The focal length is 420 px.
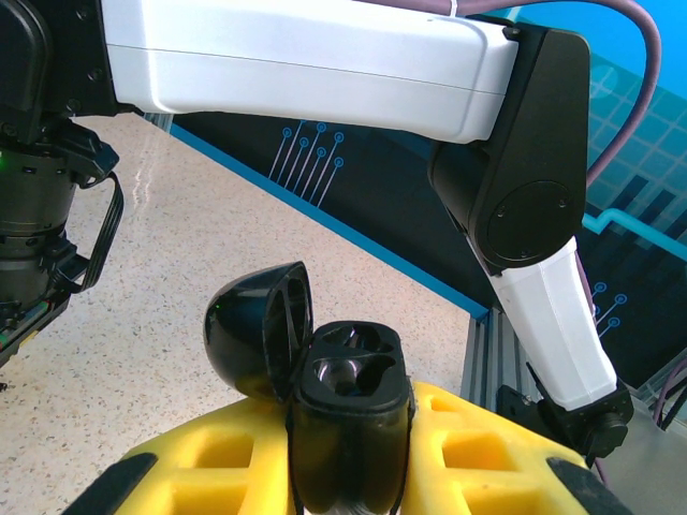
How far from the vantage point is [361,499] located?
6.9 centimetres

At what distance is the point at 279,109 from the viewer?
0.201m

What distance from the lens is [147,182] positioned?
1.958 ft

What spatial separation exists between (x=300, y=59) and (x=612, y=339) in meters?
0.731

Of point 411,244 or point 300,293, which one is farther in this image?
point 411,244

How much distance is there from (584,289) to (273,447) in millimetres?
303

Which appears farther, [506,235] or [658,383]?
[658,383]

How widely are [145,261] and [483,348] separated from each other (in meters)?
0.486

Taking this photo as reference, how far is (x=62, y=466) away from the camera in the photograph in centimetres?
27.4

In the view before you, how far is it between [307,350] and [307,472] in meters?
0.023

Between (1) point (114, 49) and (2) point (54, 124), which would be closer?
(1) point (114, 49)

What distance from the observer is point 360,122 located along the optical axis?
20.9cm

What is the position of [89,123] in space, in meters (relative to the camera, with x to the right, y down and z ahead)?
(-0.406, -0.213, 0.662)

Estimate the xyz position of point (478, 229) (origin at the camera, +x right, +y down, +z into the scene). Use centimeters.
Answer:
(7.4, -1.5, 22.9)

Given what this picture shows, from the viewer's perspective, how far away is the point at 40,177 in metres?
0.203

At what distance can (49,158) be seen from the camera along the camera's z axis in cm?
20.1

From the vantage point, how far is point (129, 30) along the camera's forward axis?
0.548ft
